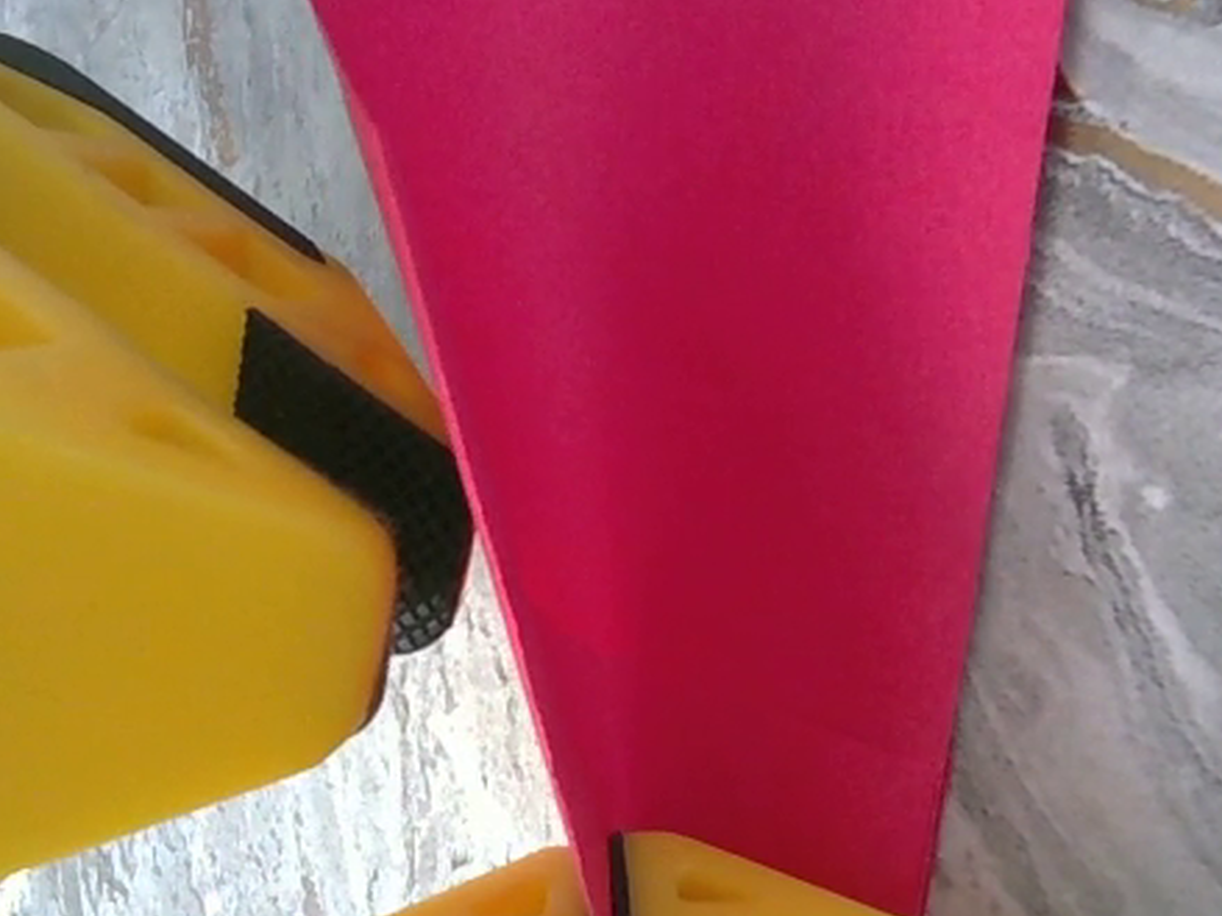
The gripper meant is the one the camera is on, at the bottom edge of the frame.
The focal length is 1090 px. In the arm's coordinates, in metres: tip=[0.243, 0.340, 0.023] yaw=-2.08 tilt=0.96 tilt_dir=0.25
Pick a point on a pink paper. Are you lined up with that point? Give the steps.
Pink paper: at (702, 76)
Where the gripper would land, going straight down: (611, 891)
Offset right in the image: about 0.016 m
Offset up in the image: about 0.068 m
Image right, in the arm's axes = (cos(yaw), sin(yaw)) = (cos(-2.08), sin(-2.08)) = (-0.487, -0.873)
Image up, in the arm's axes = (-sin(yaw), cos(yaw)) = (0.873, -0.487)
Move = offset right * image right + offset up * image up = 0.016 * (-0.487, -0.873) + 0.068 * (0.873, -0.487) = (0.052, -0.047) m
Target = tip + move = (0.243, 0.340) + (0.052, -0.047) = (0.295, 0.293) m
Distance to move = sqrt(0.052^2 + (-0.047)^2) = 0.070 m
Lined up (within 0.02 m)? 0.070 >= 0.02, so no
